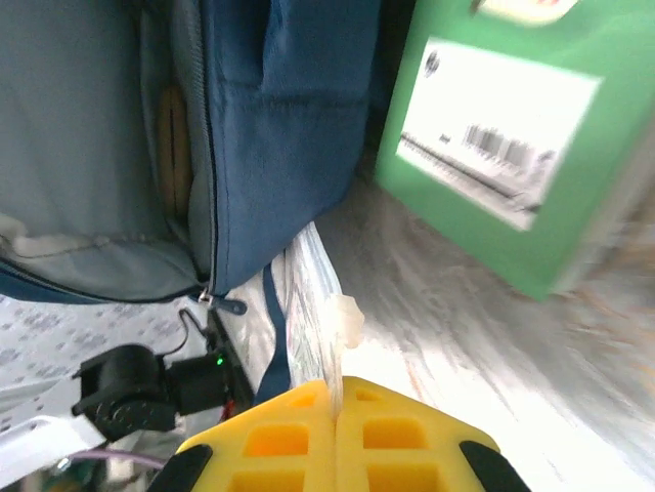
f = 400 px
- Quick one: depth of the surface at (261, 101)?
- 132 mm
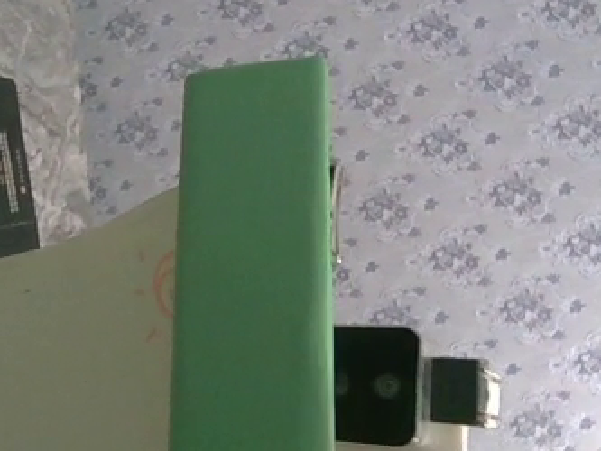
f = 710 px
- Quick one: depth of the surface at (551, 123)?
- 763 mm
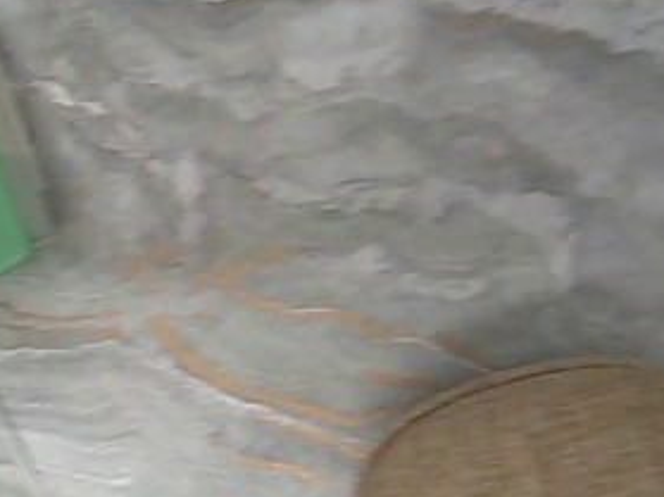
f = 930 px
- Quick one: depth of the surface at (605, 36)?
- 158 mm
